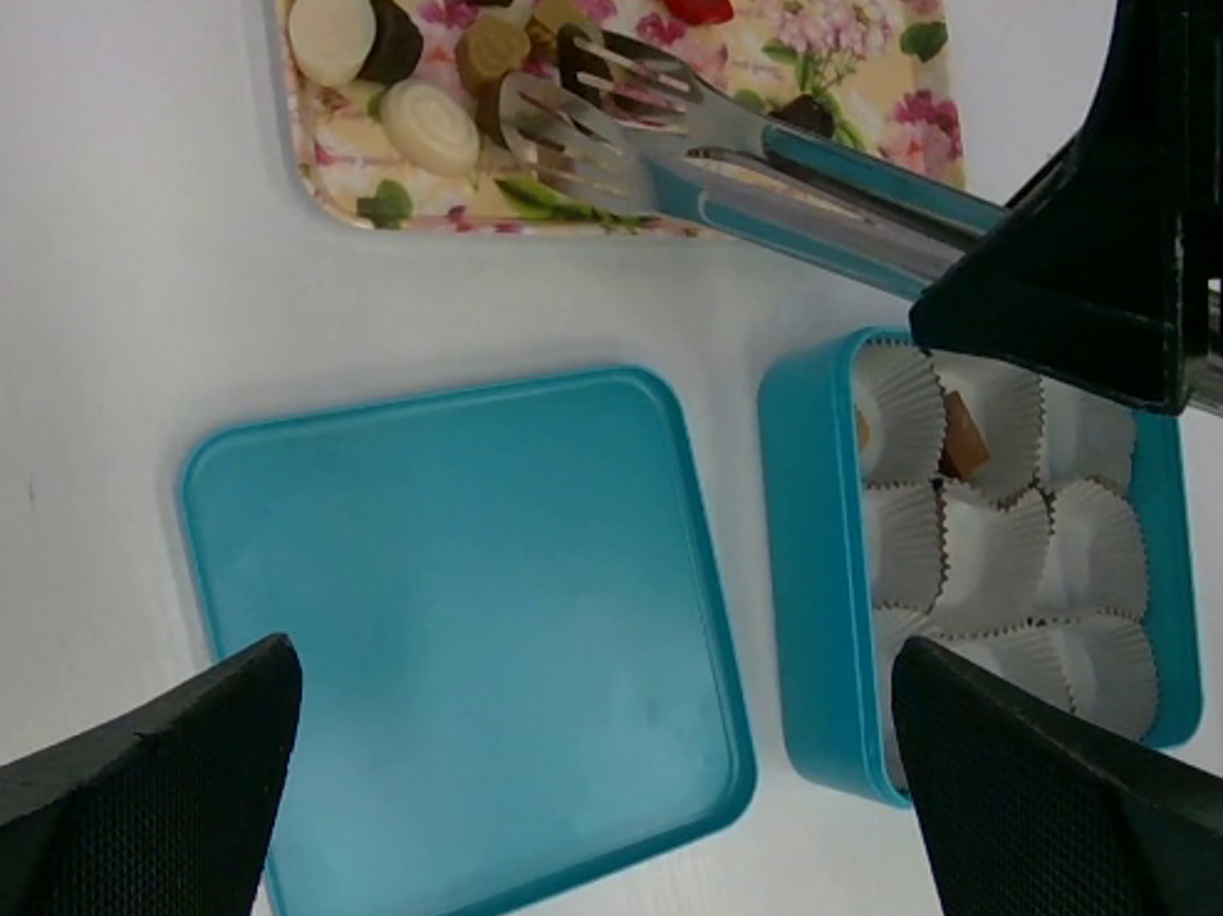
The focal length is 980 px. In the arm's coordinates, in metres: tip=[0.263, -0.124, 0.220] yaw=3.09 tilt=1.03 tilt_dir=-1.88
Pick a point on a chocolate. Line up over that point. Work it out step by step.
Chocolate: pixel (397, 48)
Spot straight below the gripper: (364, 651)
Error right in the picture ≈ 0.002 m
Error up in the picture ≈ 0.208 m
Picture right, in the arm's axes = (cos(yaw), sin(yaw)) = (cos(3.09), sin(3.09)) = (-0.999, 0.052)
Picture up, in the arm's axes = (-sin(yaw), cos(yaw)) = (-0.052, -0.999)
Move = error right × picture right + error up × picture up = 0.002 × (-0.999, 0.052) + 0.208 × (-0.052, -0.999) = (-0.013, -0.208) m
Target = tip + move = (0.263, -0.124) + (-0.013, -0.208) = (0.250, -0.332) m
Length of the move = √((-0.013)² + (-0.208)²) = 0.208 m
Lined up before the move (within 0.02 m)? 0.208 ≥ 0.02, so no
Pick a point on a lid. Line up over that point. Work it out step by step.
Lid: pixel (484, 568)
Spot straight below the gripper: (364, 651)
Error right in the picture ≈ 0.042 m
Error up in the picture ≈ 0.030 m
Picture right, in the arm's axes = (cos(yaw), sin(yaw)) = (cos(3.09), sin(3.09)) = (-0.999, 0.052)
Picture up, in the arm's axes = (-sin(yaw), cos(yaw)) = (-0.052, -0.999)
Move = error right × picture right + error up × picture up = 0.042 × (-0.999, 0.052) + 0.030 × (-0.052, -0.999) = (-0.044, -0.028) m
Target = tip + move = (0.263, -0.124) + (-0.044, -0.028) = (0.219, -0.152) m
Length of the move = √((-0.044)² + (-0.028)²) = 0.052 m
Lined up before the move (within 0.02 m)? 0.052 ≥ 0.02, so no
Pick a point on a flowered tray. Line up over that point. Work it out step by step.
Flowered tray: pixel (838, 23)
Spot straight below the gripper: (364, 651)
Error right in the picture ≈ 0.199 m
Error up in the picture ≈ 0.278 m
Picture right, in the arm's axes = (cos(yaw), sin(yaw)) = (cos(3.09), sin(3.09)) = (-0.999, 0.052)
Picture up, in the arm's axes = (-sin(yaw), cos(yaw)) = (-0.052, -0.999)
Move = error right × picture right + error up × picture up = 0.199 × (-0.999, 0.052) + 0.278 × (-0.052, -0.999) = (-0.213, -0.267) m
Target = tip + move = (0.263, -0.124) + (-0.213, -0.267) = (0.050, -0.391) m
Length of the move = √((-0.213)² + (-0.267)²) = 0.342 m
Lined up before the move (within 0.02 m)? 0.342 ≥ 0.02, so no
